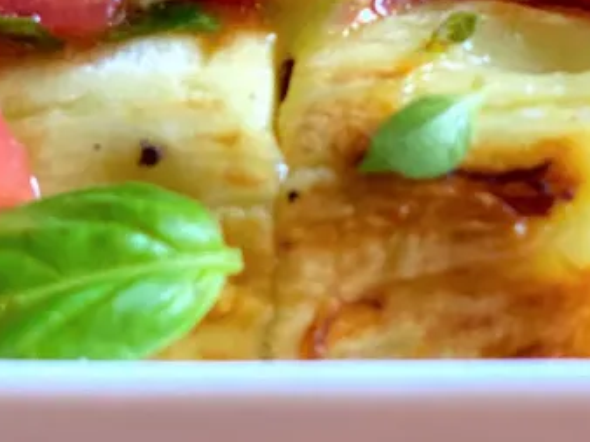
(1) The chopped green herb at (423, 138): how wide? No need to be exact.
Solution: 1 centimeter.
